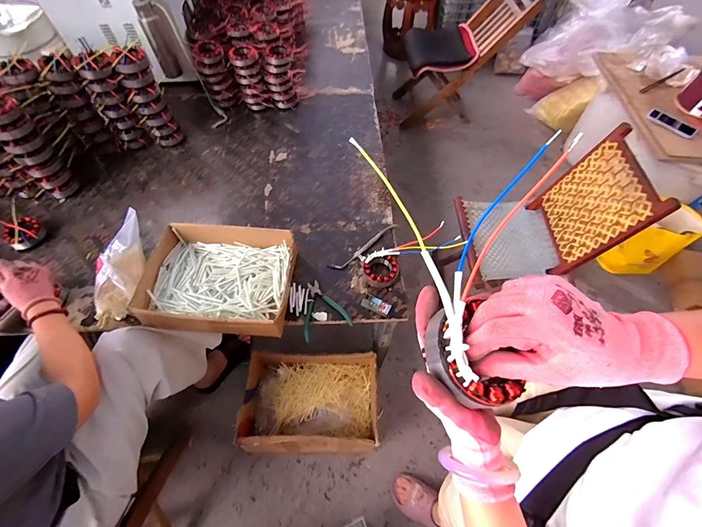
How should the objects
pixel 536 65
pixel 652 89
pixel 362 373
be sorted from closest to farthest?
pixel 362 373 < pixel 652 89 < pixel 536 65

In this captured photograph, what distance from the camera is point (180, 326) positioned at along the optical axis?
28.42 inches

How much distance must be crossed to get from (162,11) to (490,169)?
1525mm

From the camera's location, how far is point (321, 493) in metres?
1.113

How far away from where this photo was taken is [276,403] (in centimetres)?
104.9

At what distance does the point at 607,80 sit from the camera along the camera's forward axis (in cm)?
144.2

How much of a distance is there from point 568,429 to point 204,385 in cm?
97.7

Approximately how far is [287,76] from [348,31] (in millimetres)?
576

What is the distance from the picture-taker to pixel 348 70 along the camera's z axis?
53.11 inches

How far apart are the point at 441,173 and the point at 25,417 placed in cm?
176.1

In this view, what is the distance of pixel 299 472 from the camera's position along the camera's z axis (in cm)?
114.3

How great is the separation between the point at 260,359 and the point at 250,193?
1.648ft

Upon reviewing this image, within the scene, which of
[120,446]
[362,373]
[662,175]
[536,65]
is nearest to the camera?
[120,446]

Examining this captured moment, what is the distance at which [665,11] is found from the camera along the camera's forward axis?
1767 mm

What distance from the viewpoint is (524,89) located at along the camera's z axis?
2074 millimetres

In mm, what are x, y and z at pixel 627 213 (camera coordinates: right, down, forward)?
(708, -128, 862)

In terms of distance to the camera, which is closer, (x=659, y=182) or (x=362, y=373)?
(x=362, y=373)

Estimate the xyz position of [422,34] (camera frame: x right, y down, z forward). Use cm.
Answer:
(37.7, -120.5, 177.3)

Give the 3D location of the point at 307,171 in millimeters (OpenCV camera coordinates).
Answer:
(-132, -284, 1036)

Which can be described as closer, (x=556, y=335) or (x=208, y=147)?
(x=556, y=335)

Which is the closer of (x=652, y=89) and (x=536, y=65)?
(x=652, y=89)

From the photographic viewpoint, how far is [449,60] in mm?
1647

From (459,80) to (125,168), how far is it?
1569 millimetres
